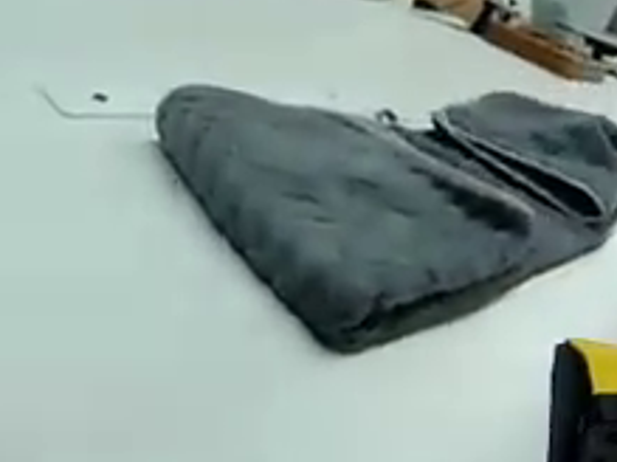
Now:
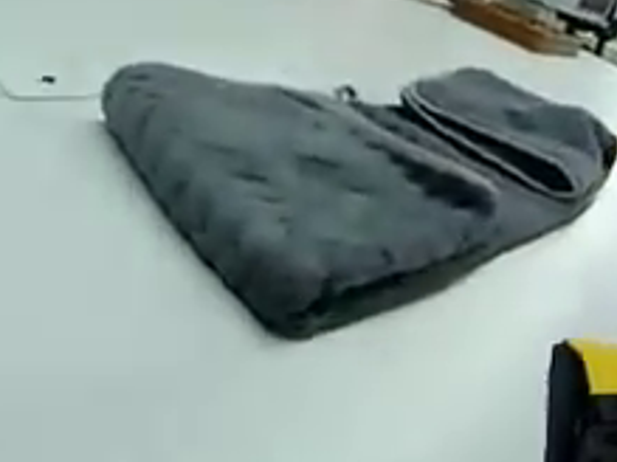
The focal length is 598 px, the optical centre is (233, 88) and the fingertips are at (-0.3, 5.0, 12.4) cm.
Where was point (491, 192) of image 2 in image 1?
[527, 214]
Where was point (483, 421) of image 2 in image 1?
[507, 440]
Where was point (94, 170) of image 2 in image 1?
[146, 188]
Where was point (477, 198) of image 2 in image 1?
[514, 220]
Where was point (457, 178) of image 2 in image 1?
[496, 202]
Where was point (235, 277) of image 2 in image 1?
[290, 293]
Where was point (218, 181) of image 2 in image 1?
[271, 201]
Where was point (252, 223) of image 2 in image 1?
[304, 243]
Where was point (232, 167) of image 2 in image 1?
[284, 188]
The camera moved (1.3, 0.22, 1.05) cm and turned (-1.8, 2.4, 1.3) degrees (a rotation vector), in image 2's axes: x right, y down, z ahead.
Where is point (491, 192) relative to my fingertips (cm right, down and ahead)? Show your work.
Match in image 1: (527, 214)
Lens distortion: too large to triangulate
Depth ≈ 27.7 cm
Right of the camera ≈ 12.9 cm
Down from the camera ≈ 5.2 cm
Offset = (right, down, depth) - fingertips = (12.9, 5.2, 27.7) - (-0.3, 5.0, 12.4) = (13.2, 0.2, 15.3) cm
If I closed now, would that point be between the fingertips? no
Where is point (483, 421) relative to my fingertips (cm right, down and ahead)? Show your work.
Match in image 1: (507, 440)
Lens distortion: too large to triangulate
Depth ≈ 17.4 cm
Right of the camera ≈ 8.8 cm
Down from the camera ≈ 11.7 cm
Offset = (right, down, depth) - fingertips = (8.8, 11.7, 17.4) - (-0.3, 5.0, 12.4) = (9.1, 6.7, 5.0) cm
If I closed now, would that point be between the fingertips? no
